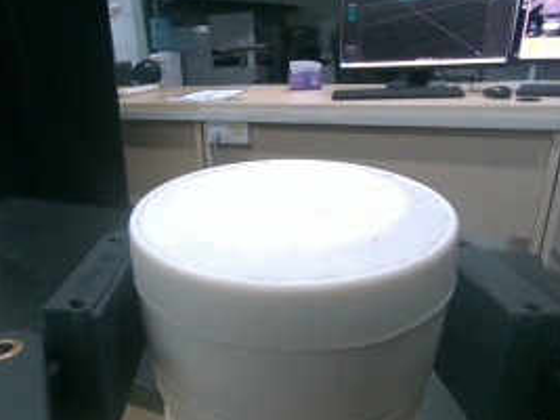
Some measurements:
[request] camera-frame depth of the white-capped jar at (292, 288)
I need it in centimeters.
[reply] ~6.0 centimeters.
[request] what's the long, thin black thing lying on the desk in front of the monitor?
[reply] It's a computer keyboard.
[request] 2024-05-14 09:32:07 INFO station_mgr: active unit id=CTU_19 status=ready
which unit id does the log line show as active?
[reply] CTU_19
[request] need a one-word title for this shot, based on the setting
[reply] Office
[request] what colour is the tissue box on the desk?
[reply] The tissue box is purple.
